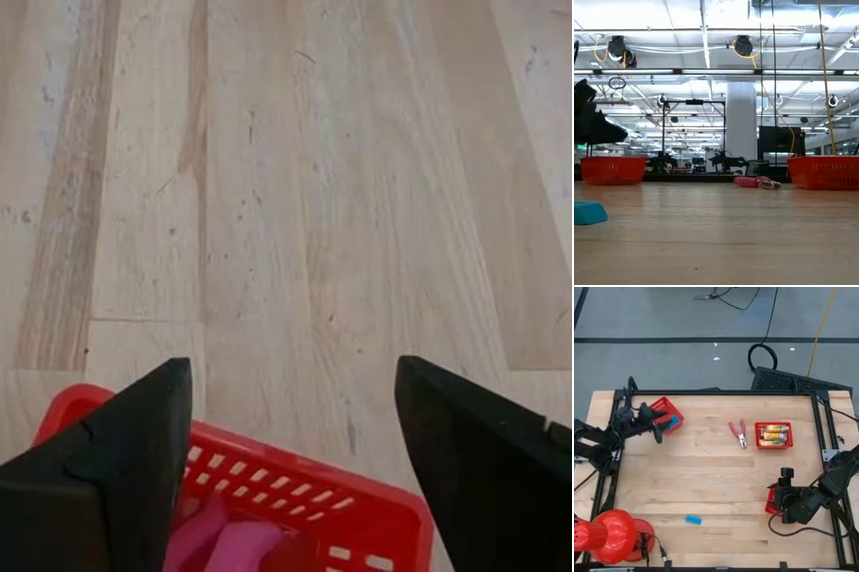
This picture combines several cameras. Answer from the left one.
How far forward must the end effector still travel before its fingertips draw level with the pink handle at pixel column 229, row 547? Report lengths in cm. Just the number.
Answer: 1.3
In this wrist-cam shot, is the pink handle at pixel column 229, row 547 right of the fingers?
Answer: no
